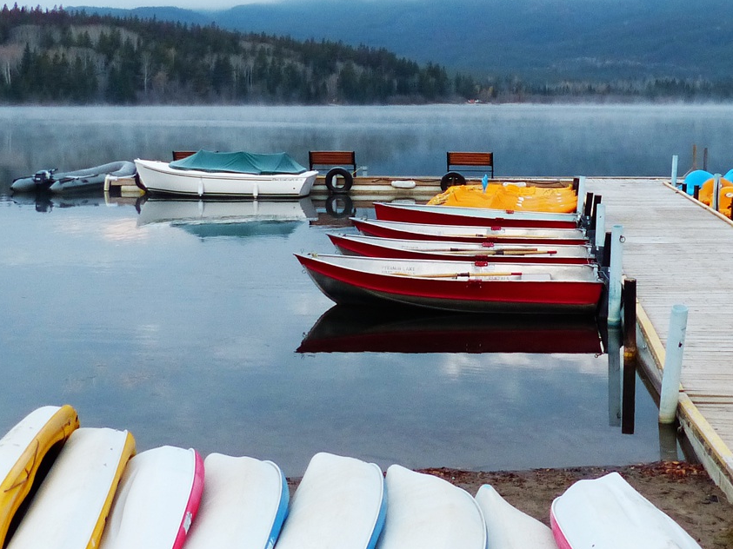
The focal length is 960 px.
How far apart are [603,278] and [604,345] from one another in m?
1.46

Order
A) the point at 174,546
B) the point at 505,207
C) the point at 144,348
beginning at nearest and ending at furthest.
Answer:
the point at 174,546
the point at 144,348
the point at 505,207

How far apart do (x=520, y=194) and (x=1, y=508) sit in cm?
1789

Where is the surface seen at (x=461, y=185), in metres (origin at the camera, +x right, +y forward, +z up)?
(2.71, 27.08, 2.54)

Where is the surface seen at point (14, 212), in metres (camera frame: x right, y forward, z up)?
(-10.55, 30.23, 1.94)

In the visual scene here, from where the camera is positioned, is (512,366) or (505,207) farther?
(505,207)

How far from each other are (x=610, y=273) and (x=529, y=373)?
268cm

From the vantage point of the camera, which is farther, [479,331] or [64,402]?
[479,331]

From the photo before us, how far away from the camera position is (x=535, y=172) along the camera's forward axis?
43.7 metres

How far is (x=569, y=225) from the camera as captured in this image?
18.7 meters

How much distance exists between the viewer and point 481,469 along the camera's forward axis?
28.6ft

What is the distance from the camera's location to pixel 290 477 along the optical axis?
28.8ft

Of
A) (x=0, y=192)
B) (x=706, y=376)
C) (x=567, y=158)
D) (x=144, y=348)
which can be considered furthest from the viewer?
(x=567, y=158)

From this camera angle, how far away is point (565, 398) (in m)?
11.0

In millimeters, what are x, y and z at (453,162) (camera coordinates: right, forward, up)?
(3070, 33377, 3921)

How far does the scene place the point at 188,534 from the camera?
17.3 ft

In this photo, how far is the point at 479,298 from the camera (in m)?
14.1

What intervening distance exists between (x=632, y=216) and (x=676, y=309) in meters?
11.7

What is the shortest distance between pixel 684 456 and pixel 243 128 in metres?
69.0

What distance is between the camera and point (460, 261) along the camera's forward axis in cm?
1577

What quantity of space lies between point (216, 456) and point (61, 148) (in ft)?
176

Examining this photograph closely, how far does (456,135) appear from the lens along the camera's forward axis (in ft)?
230

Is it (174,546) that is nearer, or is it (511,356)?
(174,546)
